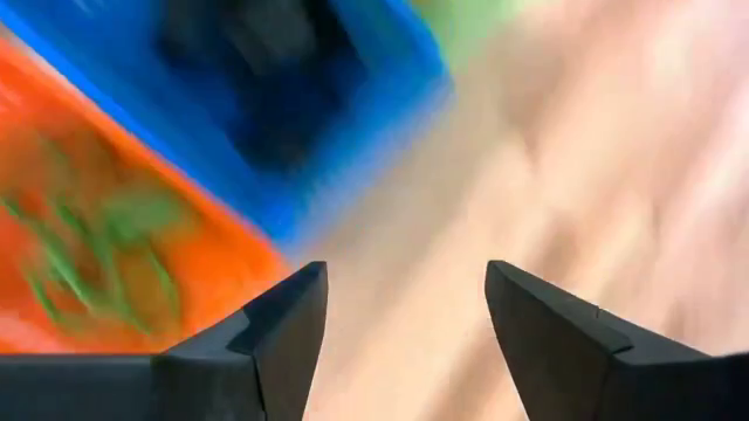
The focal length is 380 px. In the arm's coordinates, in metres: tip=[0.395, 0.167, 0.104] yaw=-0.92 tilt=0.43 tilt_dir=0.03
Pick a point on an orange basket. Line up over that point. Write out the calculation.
Orange basket: pixel (214, 282)
Going straight down, the gripper lands at: (343, 244)
Offset right in the picture: about -0.070 m
Offset up in the picture: about -0.017 m
Picture right, in the arm's axes = (cos(yaw), sin(yaw)) = (cos(-0.92), sin(-0.92)) = (0.606, -0.796)
Picture up, in the arm's axes = (-sin(yaw), cos(yaw)) = (0.796, 0.606)
Move = offset right * picture right + offset up * picture up = -0.070 * (0.606, -0.796) + (-0.017) * (0.796, 0.606) = (-0.056, 0.045) m
Target = tip + move = (0.395, 0.167) + (-0.056, 0.045) = (0.339, 0.212) m
Length of the move = sqrt((-0.056)^2 + 0.045^2) = 0.072 m
Already lined up (within 0.02 m)? 0.072 >= 0.02, so no
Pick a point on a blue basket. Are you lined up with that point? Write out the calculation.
Blue basket: pixel (91, 35)
Going straight down, the gripper lands at: (343, 244)
Offset right in the picture: about -0.121 m
Offset up in the picture: about 0.101 m
Picture right, in the arm's axes = (cos(yaw), sin(yaw)) = (cos(-0.92), sin(-0.92)) = (0.606, -0.796)
Picture up, in the arm's axes = (-sin(yaw), cos(yaw)) = (0.796, 0.606)
Move = offset right * picture right + offset up * picture up = -0.121 * (0.606, -0.796) + 0.101 * (0.796, 0.606) = (0.007, 0.158) m
Target = tip + move = (0.395, 0.167) + (0.007, 0.158) = (0.402, 0.325) m
Length of the move = sqrt(0.007^2 + 0.158^2) = 0.158 m
Lined up (within 0.02 m)? 0.158 >= 0.02, so no
